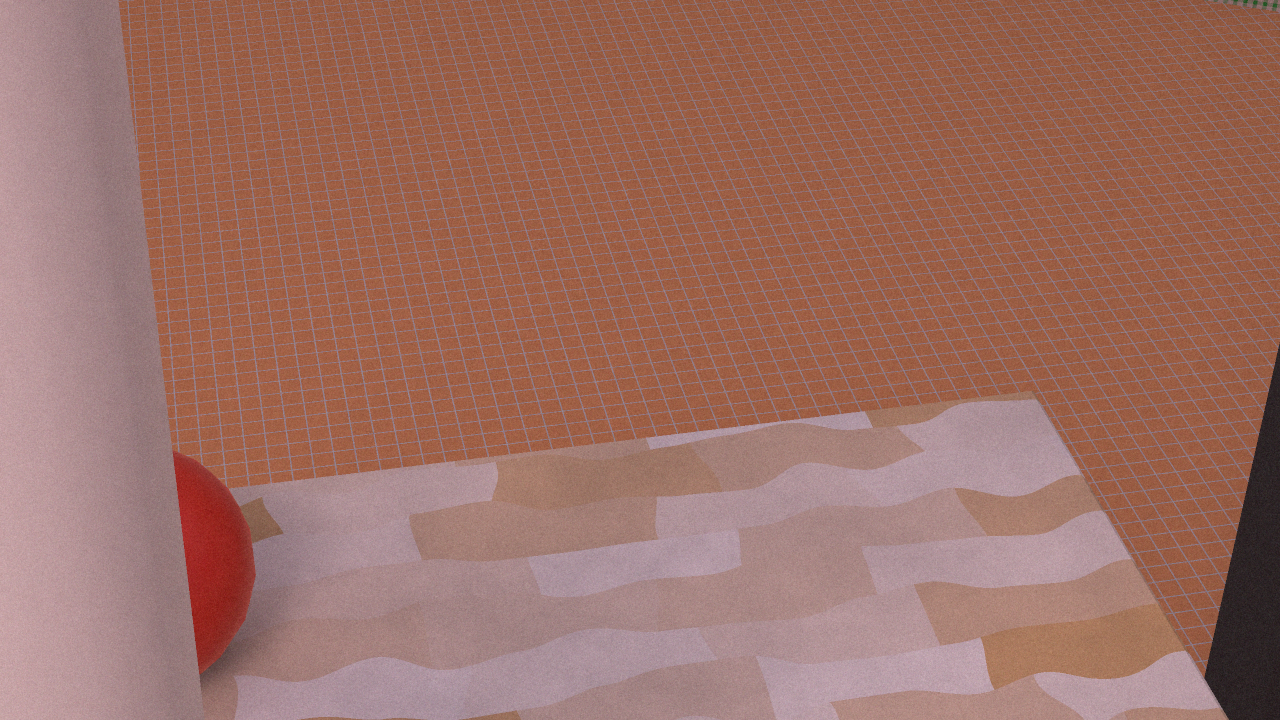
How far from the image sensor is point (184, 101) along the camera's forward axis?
2533 millimetres

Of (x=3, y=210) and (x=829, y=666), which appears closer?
(x=3, y=210)

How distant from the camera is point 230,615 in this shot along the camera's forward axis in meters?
0.685

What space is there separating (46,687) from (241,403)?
5.820 feet

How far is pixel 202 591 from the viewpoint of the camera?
671 mm

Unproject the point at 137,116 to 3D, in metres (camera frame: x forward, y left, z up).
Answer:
(2.504, 0.565, 0.274)

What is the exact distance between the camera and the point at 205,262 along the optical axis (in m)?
2.267

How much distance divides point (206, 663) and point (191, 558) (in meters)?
0.040

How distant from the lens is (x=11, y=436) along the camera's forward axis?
0.299 metres

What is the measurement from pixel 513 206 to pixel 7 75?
209.5 centimetres

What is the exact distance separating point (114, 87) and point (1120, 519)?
1744 mm

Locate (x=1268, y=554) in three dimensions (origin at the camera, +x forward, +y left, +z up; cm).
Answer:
(153.7, -43.4, -13.4)

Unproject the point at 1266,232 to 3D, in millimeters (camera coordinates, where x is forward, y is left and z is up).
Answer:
(2341, -659, 134)

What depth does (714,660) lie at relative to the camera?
2.373 ft

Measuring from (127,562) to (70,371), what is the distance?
0.038 meters

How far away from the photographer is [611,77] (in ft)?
8.506

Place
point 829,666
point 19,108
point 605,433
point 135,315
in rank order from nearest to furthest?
point 19,108
point 135,315
point 829,666
point 605,433

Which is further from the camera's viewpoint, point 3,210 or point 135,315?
point 135,315

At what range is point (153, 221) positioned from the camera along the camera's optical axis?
7.639 feet

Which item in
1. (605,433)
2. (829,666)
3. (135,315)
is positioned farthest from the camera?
(605,433)

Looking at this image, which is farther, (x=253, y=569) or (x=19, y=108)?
(x=253, y=569)

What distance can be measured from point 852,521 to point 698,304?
1442 millimetres

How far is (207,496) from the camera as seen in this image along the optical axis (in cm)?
68.4
